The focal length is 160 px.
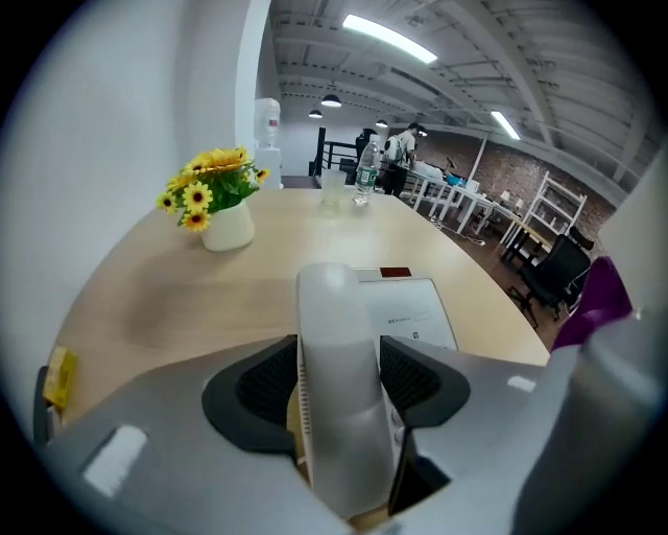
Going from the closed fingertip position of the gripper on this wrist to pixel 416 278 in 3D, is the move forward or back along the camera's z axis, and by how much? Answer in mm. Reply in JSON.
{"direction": "forward", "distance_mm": 62}

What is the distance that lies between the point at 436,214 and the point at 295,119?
16.117 ft

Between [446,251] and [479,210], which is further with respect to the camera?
[479,210]

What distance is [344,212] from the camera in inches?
18.18

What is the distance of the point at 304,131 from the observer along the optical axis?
4082mm

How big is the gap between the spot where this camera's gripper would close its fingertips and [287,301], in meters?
0.121

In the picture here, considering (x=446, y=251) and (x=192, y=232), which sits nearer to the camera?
(x=192, y=232)

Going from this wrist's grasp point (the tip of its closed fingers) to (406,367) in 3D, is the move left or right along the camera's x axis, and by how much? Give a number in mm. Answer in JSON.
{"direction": "right", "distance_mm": 25}

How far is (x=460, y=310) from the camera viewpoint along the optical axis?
9.15 inches

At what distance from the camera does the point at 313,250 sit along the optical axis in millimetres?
299

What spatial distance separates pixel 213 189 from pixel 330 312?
257mm

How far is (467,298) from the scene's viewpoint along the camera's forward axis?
0.257 meters

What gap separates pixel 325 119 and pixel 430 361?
5981 mm

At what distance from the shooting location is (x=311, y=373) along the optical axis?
79 mm

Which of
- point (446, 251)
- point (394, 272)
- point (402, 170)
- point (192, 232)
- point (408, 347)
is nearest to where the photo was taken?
point (408, 347)

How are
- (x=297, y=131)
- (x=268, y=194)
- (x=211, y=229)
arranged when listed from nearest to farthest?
(x=211, y=229) → (x=268, y=194) → (x=297, y=131)

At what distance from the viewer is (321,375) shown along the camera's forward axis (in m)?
0.078

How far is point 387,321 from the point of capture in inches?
5.43

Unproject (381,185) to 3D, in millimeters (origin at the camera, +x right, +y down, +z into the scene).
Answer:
(885, -1505, 2828)

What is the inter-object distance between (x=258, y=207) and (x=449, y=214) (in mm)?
4488

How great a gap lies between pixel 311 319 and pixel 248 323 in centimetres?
12.3

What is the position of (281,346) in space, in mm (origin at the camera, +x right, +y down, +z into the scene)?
(-29, 44, 76)

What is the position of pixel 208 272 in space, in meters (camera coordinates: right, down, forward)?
(-0.208, 0.015, 0.216)

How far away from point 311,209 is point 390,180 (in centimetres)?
282.1

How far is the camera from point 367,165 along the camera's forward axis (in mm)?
460

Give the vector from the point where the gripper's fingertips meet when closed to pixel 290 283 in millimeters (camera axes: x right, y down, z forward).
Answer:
(-75, -22, 120)

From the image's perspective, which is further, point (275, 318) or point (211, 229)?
point (211, 229)
